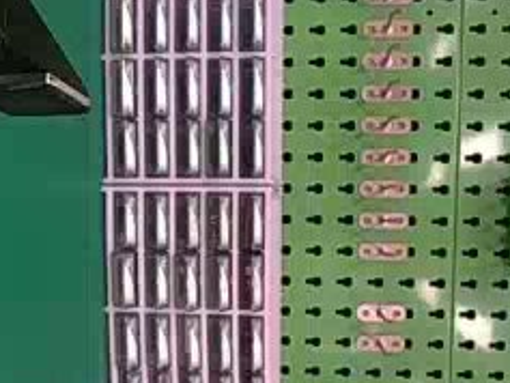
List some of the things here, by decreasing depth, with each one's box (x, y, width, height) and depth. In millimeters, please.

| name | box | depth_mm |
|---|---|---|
| shiny metal part | [153, 254, 17, 54] | 612 |
| shiny metal part | [114, 194, 26, 53] | 611 |
| shiny metal part | [146, 194, 24, 56] | 610 |
| shiny metal part | [114, 252, 24, 56] | 610 |
| shiny metal part | [247, 256, 18, 54] | 605 |
| shiny metal part | [217, 254, 15, 56] | 605 |
| shiny metal part | [112, 118, 28, 61] | 602 |
| shiny metal part | [151, 60, 19, 58] | 595 |
| shiny metal part | [185, 58, 17, 60] | 593 |
| shiny metal part | [250, 58, 15, 60] | 587 |

